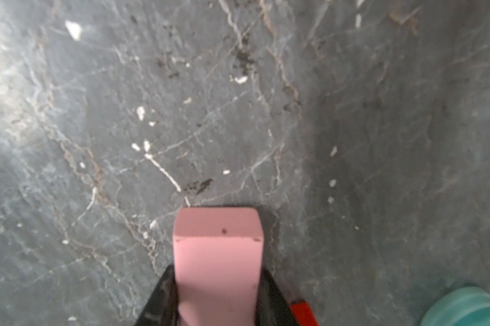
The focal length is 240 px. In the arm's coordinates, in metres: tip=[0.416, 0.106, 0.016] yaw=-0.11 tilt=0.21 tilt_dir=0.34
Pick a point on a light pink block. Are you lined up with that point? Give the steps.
Light pink block: at (218, 236)
Spot straight below the gripper: (220, 277)
Offset right in the picture ≈ -0.003 m
Offset up in the picture ≈ 0.028 m
Picture right, in the arm's axes = (cos(yaw), sin(yaw)) = (cos(-0.11), sin(-0.11)) = (0.994, -0.110)
Picture up, in the arm's axes = (-sin(yaw), cos(yaw)) = (0.110, 0.994)
Move = offset right × picture right + offset up × picture up = -0.003 × (0.994, -0.110) + 0.028 × (0.110, 0.994) = (0.000, 0.028) m
New position = tip + move = (0.416, 0.106) + (0.000, 0.028) = (0.416, 0.134) m
Distance to move = √(0.000² + 0.028²) = 0.028 m
Lined up (within 0.02 m)? 0.028 ≥ 0.02, so no
